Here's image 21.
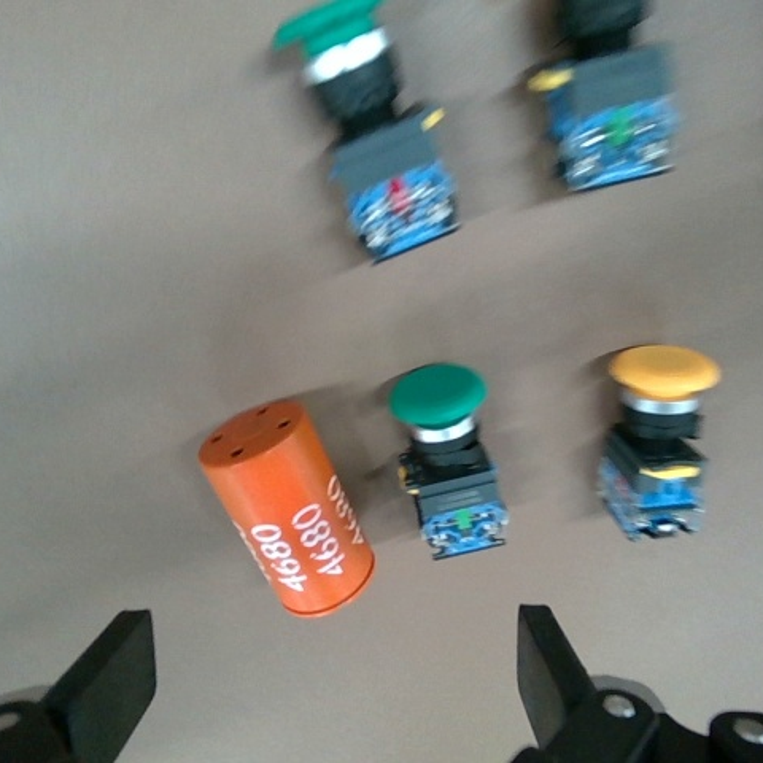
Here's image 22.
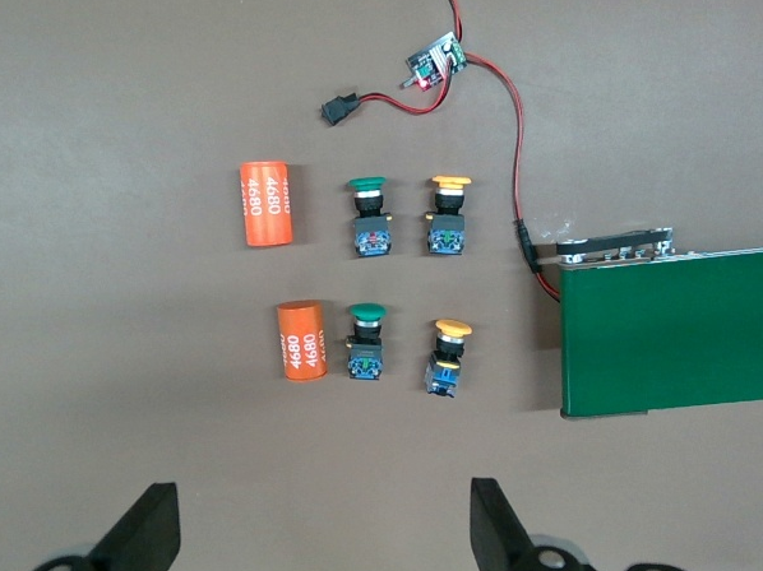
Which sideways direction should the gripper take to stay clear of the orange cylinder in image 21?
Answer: Right
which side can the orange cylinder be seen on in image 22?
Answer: Left
